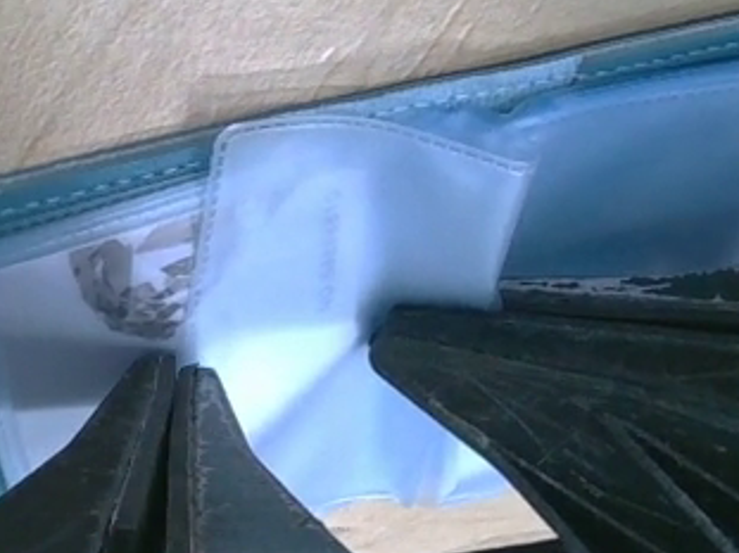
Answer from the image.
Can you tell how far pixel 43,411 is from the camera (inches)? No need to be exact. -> 6 inches
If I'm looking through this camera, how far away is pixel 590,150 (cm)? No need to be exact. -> 16 centimeters
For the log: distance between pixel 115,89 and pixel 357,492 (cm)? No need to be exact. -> 10 centimeters
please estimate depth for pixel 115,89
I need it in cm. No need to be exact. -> 12 centimeters
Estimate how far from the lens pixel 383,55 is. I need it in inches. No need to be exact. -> 5 inches
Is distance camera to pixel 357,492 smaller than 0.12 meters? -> no
